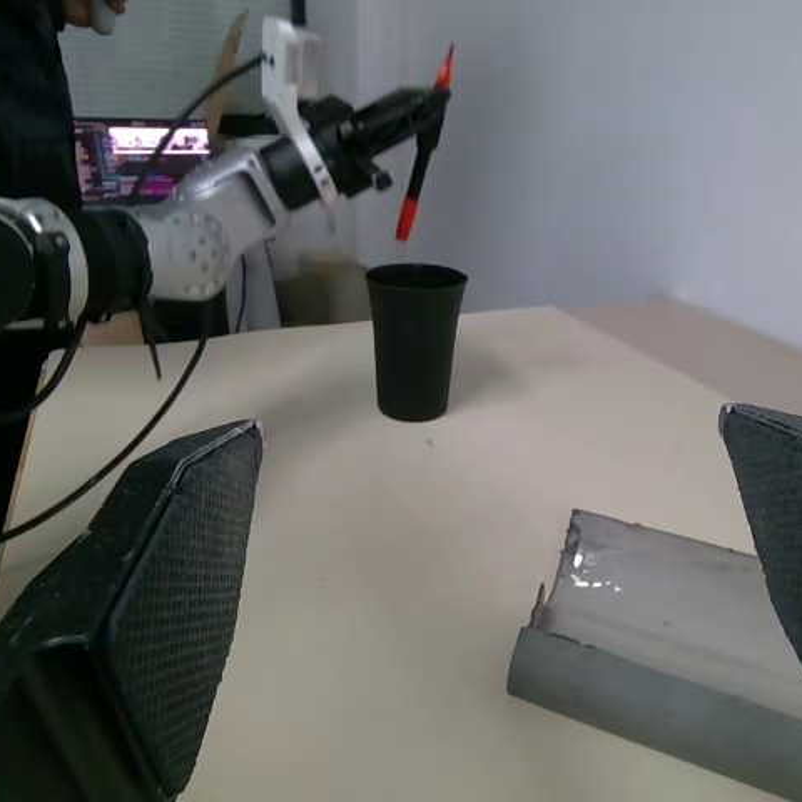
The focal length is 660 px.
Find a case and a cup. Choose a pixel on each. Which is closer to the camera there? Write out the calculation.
Case: at (689, 662), depth ~ 32.4 cm
Cup: at (411, 343), depth ~ 51.2 cm
Comparison: 32.4 < 51.2
Answer: case
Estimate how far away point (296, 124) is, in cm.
43.8
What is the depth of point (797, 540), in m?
0.08
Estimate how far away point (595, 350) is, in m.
0.76
